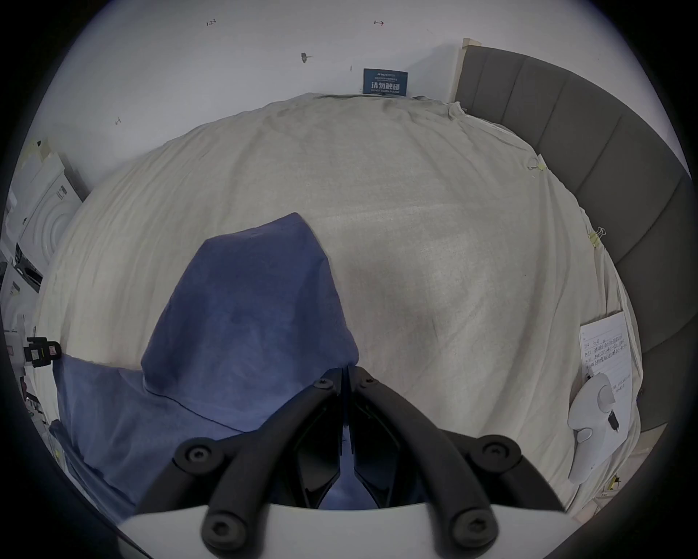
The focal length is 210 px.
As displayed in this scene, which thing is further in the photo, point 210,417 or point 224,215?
point 224,215

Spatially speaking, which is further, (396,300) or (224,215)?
(224,215)

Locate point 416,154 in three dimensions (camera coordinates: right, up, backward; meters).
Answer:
(0.104, 0.194, -0.271)

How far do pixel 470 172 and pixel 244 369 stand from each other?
369 millimetres

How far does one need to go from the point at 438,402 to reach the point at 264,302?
0.512ft

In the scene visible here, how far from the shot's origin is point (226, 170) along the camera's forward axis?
0.883ft

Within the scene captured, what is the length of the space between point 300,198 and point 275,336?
0.502 ft

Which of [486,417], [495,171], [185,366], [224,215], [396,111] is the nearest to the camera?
[486,417]

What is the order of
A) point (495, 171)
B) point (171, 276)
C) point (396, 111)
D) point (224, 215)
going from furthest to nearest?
point (396, 111) > point (495, 171) > point (224, 215) > point (171, 276)

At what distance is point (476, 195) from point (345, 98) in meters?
0.608

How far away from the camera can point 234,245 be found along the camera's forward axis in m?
0.182

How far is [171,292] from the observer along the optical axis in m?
0.165

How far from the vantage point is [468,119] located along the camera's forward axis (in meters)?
0.387

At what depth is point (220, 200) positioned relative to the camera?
0.228 meters

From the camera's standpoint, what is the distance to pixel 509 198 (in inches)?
8.75

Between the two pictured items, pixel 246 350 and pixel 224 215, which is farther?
pixel 224 215

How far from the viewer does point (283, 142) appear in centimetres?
30.6

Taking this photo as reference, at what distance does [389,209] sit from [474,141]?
32.6 cm

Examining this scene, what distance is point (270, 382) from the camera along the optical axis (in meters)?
0.134

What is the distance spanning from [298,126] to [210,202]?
0.878ft

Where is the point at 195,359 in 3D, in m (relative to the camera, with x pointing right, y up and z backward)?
(-0.137, -0.070, -0.141)

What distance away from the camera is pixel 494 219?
0.663 ft

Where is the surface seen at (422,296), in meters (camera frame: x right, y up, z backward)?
(0.060, -0.013, -0.162)
